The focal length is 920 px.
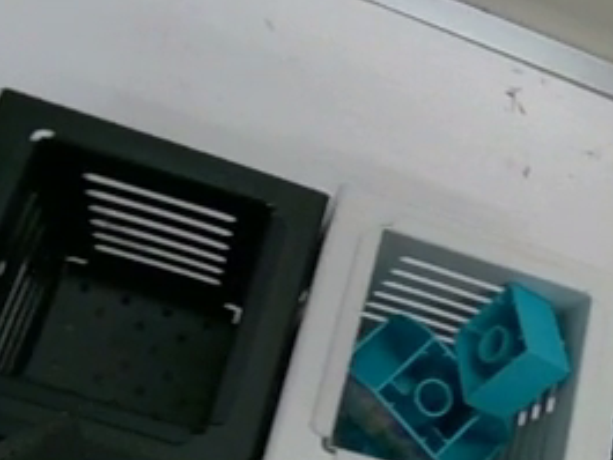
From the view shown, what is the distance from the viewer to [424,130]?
0.466m

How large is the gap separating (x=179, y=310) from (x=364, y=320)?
0.081 m

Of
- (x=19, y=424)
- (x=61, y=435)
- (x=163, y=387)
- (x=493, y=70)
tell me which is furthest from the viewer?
(x=493, y=70)

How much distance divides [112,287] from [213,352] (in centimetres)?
4.9

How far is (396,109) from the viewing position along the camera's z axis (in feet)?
1.533

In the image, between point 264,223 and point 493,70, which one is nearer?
point 264,223

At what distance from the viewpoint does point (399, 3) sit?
50.5 centimetres

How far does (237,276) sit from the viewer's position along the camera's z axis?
353 millimetres

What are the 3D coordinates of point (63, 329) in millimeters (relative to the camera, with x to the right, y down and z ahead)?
(-97, 40, 374)

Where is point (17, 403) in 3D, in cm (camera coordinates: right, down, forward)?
(-8.0, 4.8, 25.7)

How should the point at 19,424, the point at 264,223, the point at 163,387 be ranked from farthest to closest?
the point at 163,387
the point at 264,223
the point at 19,424

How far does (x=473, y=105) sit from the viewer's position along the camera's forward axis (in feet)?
1.563

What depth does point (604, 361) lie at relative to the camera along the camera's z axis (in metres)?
0.292

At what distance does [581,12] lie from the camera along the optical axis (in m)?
0.502

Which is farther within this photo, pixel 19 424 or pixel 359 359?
pixel 359 359

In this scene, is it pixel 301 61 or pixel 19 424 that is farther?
pixel 301 61

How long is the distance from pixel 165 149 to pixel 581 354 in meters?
0.149

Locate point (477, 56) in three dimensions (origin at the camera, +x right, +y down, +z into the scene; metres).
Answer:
(0.091, -0.091, 0.488)

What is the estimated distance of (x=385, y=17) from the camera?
48.7 cm

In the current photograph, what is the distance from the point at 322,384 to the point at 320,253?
4.4cm

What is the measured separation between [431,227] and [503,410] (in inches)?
2.60

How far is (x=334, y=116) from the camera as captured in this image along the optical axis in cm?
46.0

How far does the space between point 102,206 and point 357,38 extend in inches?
7.96
